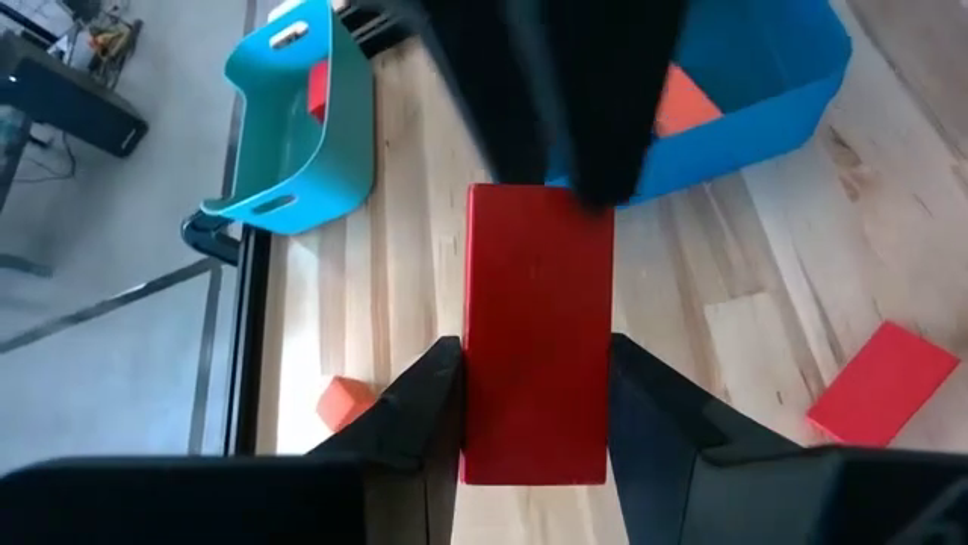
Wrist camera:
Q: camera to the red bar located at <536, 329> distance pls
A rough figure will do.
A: ~10 cm
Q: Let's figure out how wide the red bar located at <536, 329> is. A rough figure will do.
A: ~3 cm
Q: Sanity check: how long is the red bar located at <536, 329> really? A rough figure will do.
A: ~6 cm
